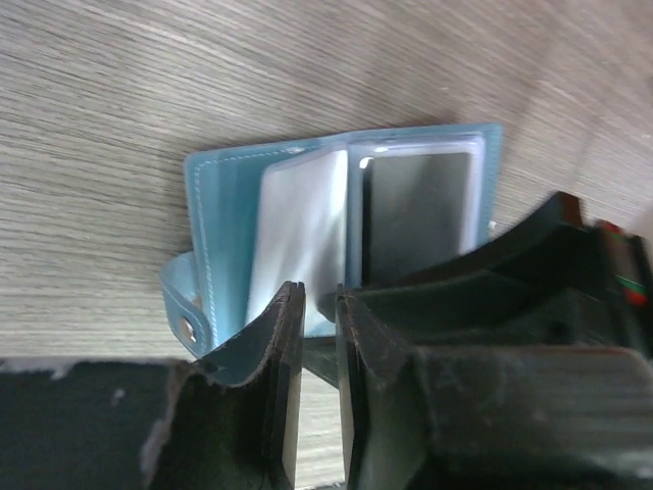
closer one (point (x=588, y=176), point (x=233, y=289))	point (x=233, y=289)
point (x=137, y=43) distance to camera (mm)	138
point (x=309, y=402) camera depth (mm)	228
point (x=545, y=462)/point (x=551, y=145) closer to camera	point (x=545, y=462)
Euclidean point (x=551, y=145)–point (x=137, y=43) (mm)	246
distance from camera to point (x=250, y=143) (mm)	167
